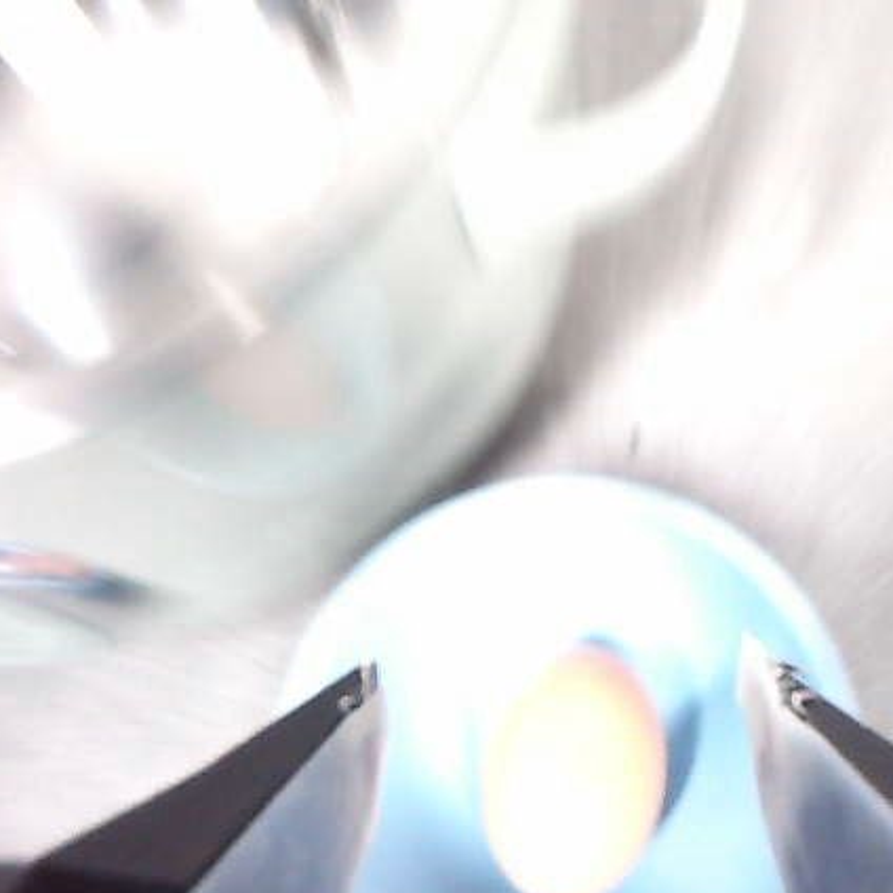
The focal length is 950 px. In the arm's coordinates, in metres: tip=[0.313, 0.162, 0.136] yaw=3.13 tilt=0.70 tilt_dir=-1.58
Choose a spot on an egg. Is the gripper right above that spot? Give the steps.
Egg: at (578, 776)
Where the gripper would land: (566, 736)
Offset right in the picture: about 0.003 m
Offset up in the picture: about -0.008 m
Picture right, in the arm's axes = (cos(yaw), sin(yaw)) = (cos(3.13), sin(3.13)) = (-1.000, 0.012)
Picture up, in the arm's axes = (-sin(yaw), cos(yaw)) = (-0.012, -1.000)
Move = offset right * picture right + offset up * picture up = 0.003 * (-1.000, 0.012) + (-0.008) * (-0.012, -1.000) = (-0.003, 0.008) m
New position = tip + move = (0.313, 0.162) + (-0.003, 0.008) = (0.310, 0.170) m
Length of the move = sqrt((-0.003)^2 + 0.008^2) = 0.009 m
Lined up (within 0.02 m)? 0.009 < 0.02, so yes
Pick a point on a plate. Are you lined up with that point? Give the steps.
Plate: at (409, 611)
Where the gripper would land: (566, 736)
Offset right in the picture: about -0.037 m
Offset up in the picture: about 0.028 m
Picture right, in the arm's axes = (cos(yaw), sin(yaw)) = (cos(3.13), sin(3.13)) = (-1.000, 0.012)
Picture up, in the arm's axes = (-sin(yaw), cos(yaw)) = (-0.012, -1.000)
Move = offset right * picture right + offset up * picture up = -0.037 * (-1.000, 0.012) + 0.028 * (-0.012, -1.000) = (0.037, -0.028) m
New position = tip + move = (0.313, 0.162) + (0.037, -0.028) = (0.350, 0.134) m
Length of the move = sqrt(0.037^2 + (-0.028)^2) = 0.046 m
Lined up (within 0.02 m)? 0.046 >= 0.02, so no
